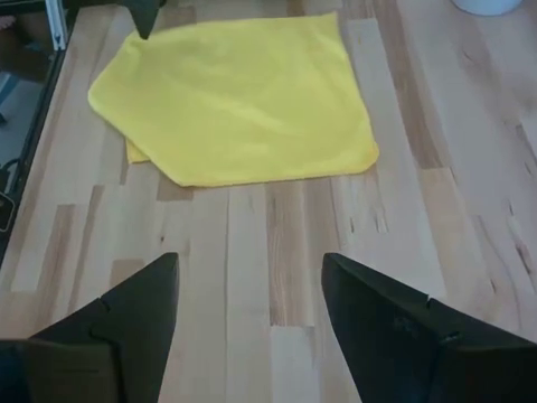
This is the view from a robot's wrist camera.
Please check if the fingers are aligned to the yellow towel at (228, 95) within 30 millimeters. Yes.
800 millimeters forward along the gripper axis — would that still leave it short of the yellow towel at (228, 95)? No.
